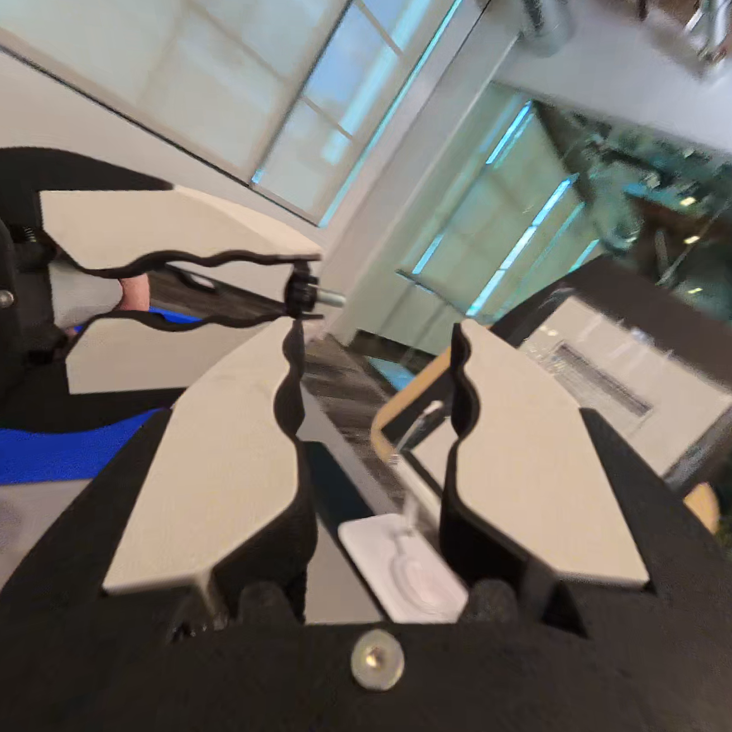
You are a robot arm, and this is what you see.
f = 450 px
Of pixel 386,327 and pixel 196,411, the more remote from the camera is pixel 386,327.
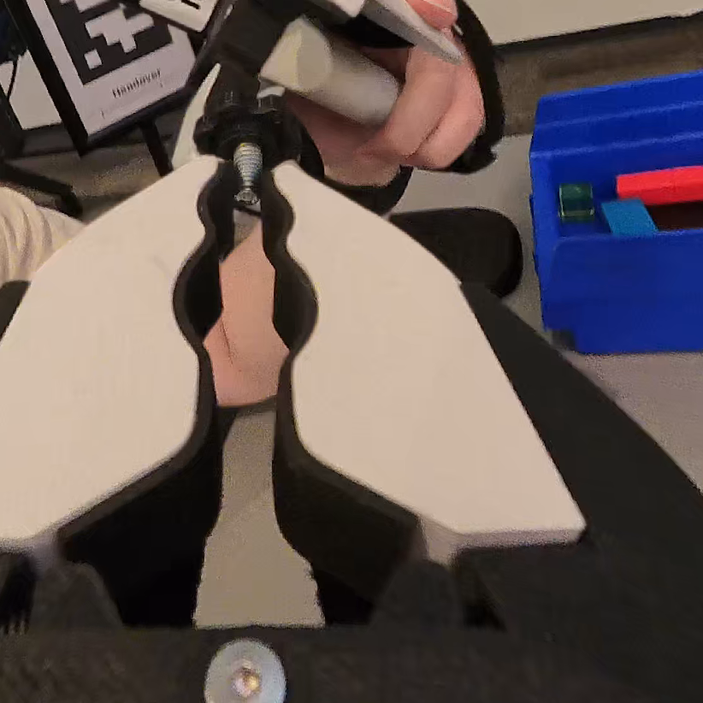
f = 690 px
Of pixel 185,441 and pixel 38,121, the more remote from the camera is pixel 38,121.
